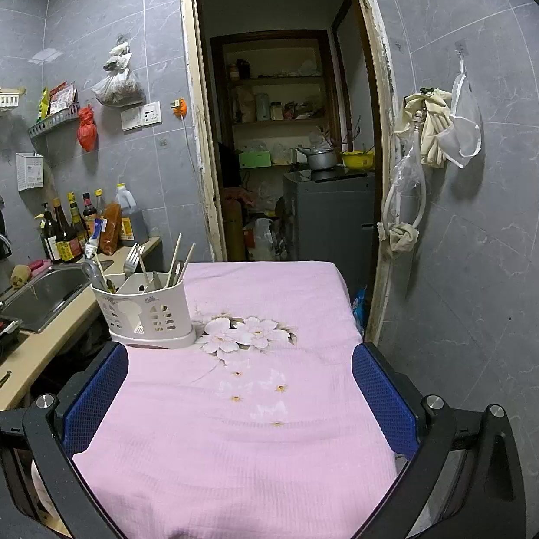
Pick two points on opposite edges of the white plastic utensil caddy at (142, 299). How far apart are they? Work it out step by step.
Actual size ≈ 13.7 cm
Opposite edges: (141, 273), (146, 346)
Apparent size = √((146 − 141)² + (346 − 273)²) = 73 px
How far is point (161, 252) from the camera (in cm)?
109.5
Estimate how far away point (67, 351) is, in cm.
53.7
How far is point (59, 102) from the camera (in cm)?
74.7
